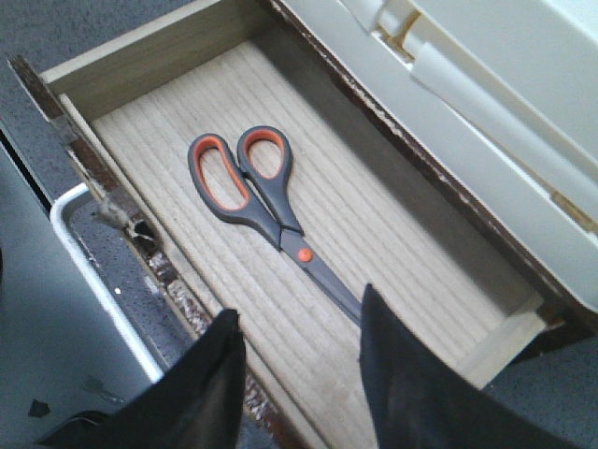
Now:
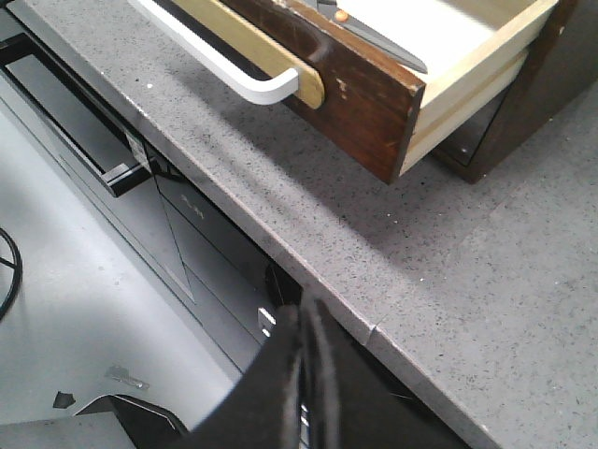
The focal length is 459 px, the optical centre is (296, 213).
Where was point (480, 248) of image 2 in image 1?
out of view
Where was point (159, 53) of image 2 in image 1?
hidden
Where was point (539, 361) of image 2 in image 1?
out of view
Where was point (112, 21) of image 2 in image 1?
hidden
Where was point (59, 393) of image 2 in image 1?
[35, 401]
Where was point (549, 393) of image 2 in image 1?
out of view
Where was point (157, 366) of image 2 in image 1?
[133, 381]
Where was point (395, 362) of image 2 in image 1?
out of view
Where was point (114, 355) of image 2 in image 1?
[91, 367]
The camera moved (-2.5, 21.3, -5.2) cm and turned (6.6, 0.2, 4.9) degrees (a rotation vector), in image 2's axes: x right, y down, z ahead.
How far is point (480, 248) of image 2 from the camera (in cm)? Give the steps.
Match in image 1: out of view, so can't triangulate
Depth ~ 38.6 cm
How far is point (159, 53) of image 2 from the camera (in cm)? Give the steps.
Match in image 1: hidden, so can't triangulate
Depth ~ 50.9 cm
